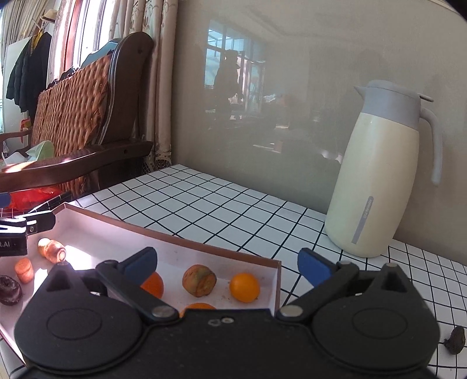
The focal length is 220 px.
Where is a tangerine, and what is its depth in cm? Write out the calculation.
Pixel: (244, 286)
Edges: (229, 287), (260, 287)
Size in pixels = 260 - 229 = 31 px
Physical size ≈ 3.3 cm
Depth = focal length · physical size / size in pixels = 220 · 3.3 / 31 = 23.4 cm
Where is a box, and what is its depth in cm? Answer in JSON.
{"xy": [91, 237], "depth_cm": 27.8}
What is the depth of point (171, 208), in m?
0.399
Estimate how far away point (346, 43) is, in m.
0.308
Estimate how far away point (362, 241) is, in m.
0.286
